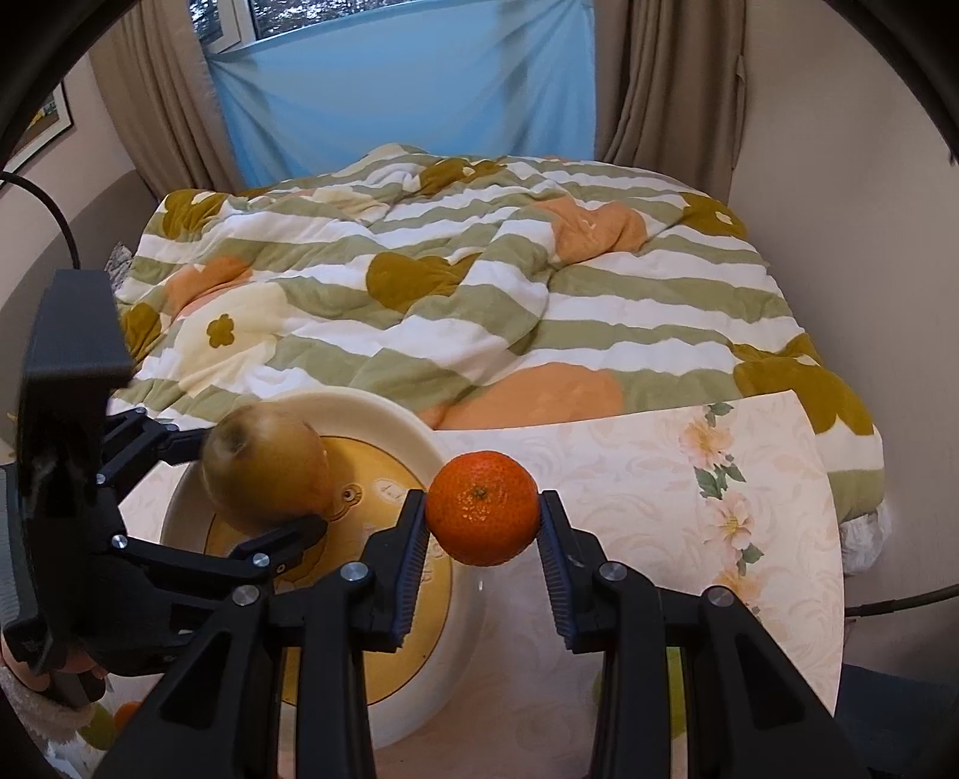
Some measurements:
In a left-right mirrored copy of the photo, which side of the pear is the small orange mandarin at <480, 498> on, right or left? Left.
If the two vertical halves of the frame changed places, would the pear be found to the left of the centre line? No.
